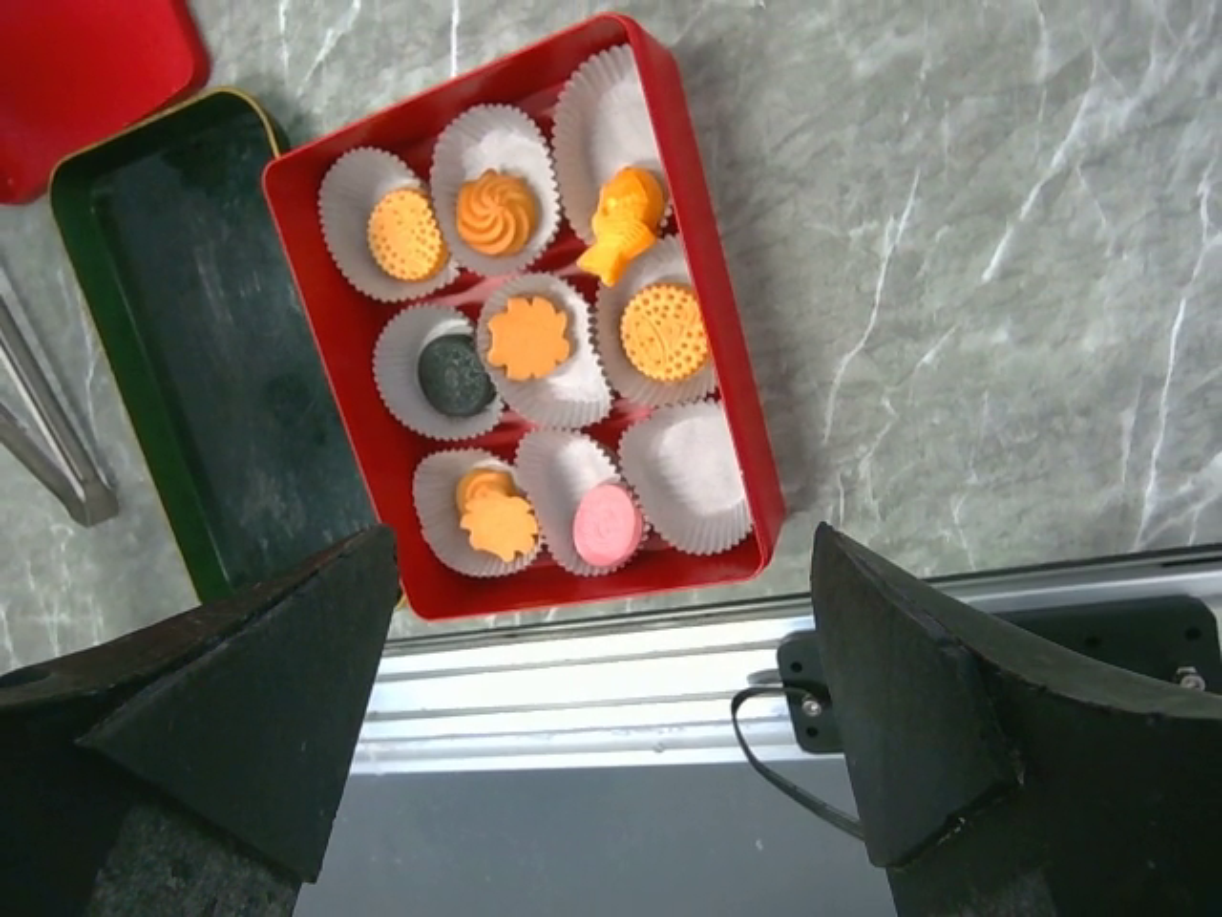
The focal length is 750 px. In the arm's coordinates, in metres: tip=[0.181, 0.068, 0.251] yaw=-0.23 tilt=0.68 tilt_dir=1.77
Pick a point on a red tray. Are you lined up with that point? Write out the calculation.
Red tray: pixel (527, 77)
Spot straight below the gripper: (779, 365)
Error right in the picture ≈ -0.113 m
Error up in the picture ≈ 0.132 m
Picture right, in the arm's axes = (cos(yaw), sin(yaw)) = (cos(-0.23), sin(-0.23)) = (0.974, -0.228)
Picture up, in the arm's axes = (-sin(yaw), cos(yaw)) = (0.228, 0.974)
Move = error right × picture right + error up × picture up = -0.113 × (0.974, -0.228) + 0.132 × (0.228, 0.974) = (-0.080, 0.154) m
New position = tip + move = (0.181, 0.068) + (-0.080, 0.154) = (0.101, 0.222) m
Distance to move = √((-0.080)² + 0.154²) = 0.174 m
Lined up (within 0.02 m)? 0.174 ≥ 0.02, so no
